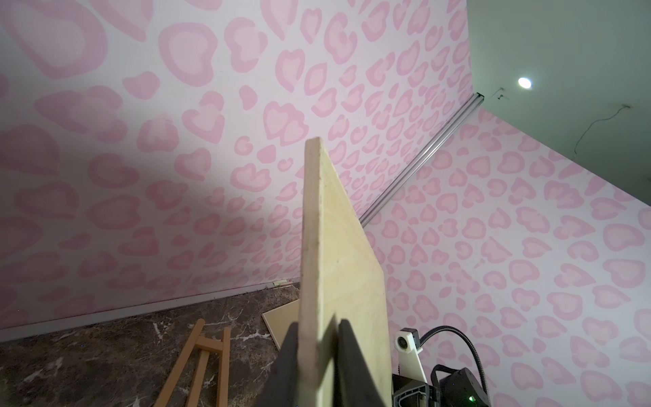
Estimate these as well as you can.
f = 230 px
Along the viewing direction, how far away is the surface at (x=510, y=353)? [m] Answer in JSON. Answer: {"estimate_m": 0.687}
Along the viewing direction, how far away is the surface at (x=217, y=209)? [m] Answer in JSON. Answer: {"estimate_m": 0.490}
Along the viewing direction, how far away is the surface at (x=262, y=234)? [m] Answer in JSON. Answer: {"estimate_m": 0.647}
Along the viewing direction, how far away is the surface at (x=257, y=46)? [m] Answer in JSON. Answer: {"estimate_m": 0.332}
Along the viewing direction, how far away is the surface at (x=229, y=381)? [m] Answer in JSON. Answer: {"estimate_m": 0.524}
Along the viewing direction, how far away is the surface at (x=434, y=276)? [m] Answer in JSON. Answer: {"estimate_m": 0.823}
